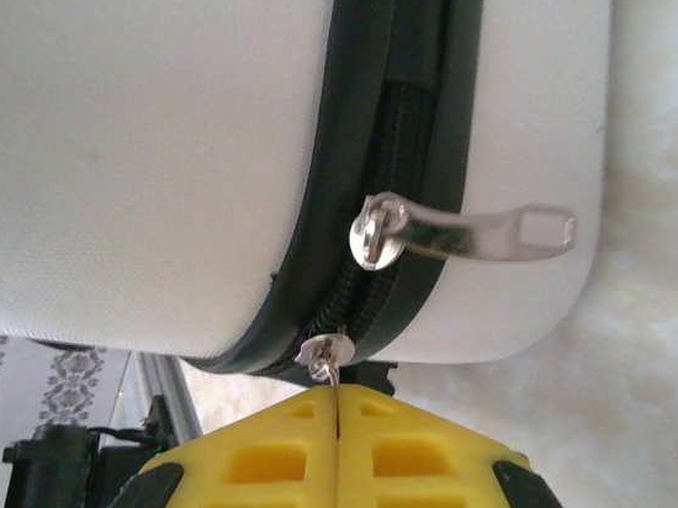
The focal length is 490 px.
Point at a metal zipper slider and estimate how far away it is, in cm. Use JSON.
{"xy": [526, 233], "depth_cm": 8.7}
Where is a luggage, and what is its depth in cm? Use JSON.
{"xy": [179, 110], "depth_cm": 8.8}
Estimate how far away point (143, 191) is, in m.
0.086
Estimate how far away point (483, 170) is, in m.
0.120
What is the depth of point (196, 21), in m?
0.090
